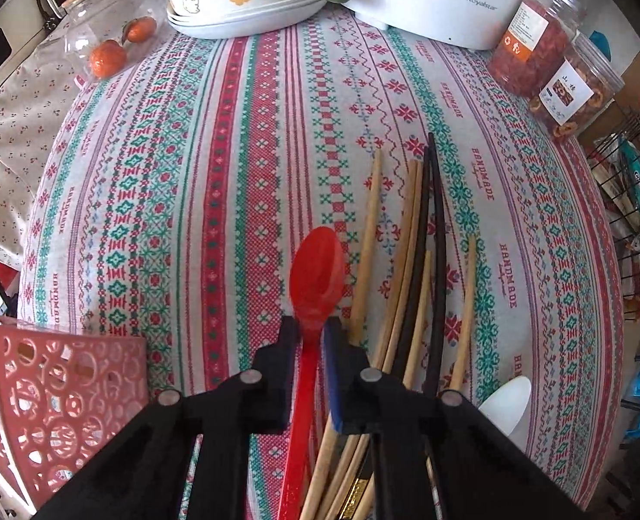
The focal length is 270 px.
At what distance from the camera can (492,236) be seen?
14.0 cm

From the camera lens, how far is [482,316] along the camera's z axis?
12.9 cm

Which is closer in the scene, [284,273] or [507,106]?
[284,273]

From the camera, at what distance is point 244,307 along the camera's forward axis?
5.00 inches

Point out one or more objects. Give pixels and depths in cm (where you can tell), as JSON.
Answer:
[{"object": "pink basket", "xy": [57, 402]}, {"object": "red spoon", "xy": [310, 315], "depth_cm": 11.8}, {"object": "desk", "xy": [217, 194], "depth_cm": 14.0}, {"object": "chopsticks", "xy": [401, 289], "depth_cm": 12.7}]

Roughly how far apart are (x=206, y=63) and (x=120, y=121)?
3.44 inches

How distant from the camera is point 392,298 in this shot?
4.98 inches

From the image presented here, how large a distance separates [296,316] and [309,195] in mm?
65

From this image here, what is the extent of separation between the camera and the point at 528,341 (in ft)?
0.409

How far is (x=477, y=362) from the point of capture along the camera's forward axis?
0.400 feet

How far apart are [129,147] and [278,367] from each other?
18.3cm

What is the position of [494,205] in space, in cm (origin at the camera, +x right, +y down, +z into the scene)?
(11.6, -3.6, 14.6)

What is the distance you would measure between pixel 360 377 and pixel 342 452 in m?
0.069

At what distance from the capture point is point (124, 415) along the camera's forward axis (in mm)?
87

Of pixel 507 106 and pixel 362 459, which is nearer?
pixel 362 459

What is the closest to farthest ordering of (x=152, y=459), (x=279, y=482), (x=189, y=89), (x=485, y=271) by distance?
(x=152, y=459), (x=279, y=482), (x=485, y=271), (x=189, y=89)

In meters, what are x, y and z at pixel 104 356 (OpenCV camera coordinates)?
(-0.095, 0.043, 0.083)

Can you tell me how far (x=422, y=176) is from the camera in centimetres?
14.5
